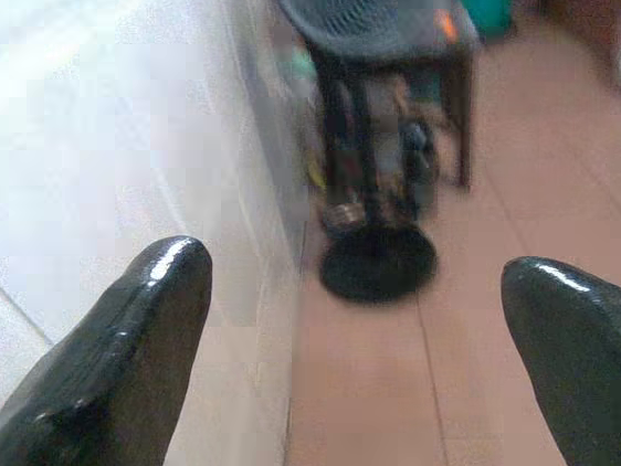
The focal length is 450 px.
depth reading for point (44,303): 27.1 cm
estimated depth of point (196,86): 54.8 cm
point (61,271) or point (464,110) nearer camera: point (61,271)
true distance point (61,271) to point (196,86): 33.0 cm
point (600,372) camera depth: 6.7 cm
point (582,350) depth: 7.1 cm
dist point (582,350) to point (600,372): 0.5 cm
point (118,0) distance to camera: 38.8 cm
